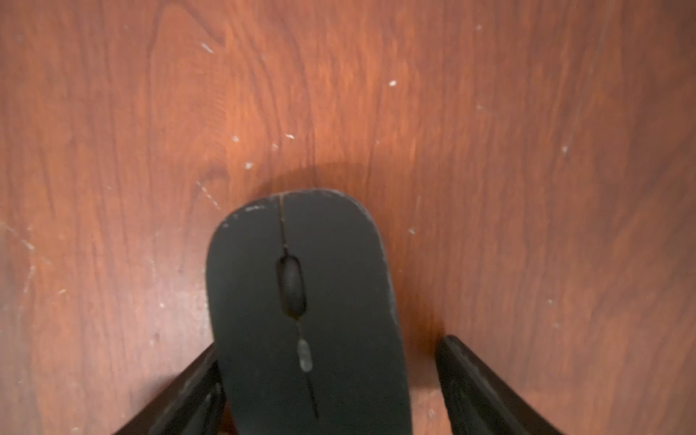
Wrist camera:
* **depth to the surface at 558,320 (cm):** 10
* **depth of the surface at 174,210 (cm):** 9
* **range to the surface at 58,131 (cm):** 8
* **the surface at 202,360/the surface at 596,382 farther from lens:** surface at 596,382
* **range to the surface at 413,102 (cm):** 8
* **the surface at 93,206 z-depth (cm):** 9
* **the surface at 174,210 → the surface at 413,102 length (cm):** 9
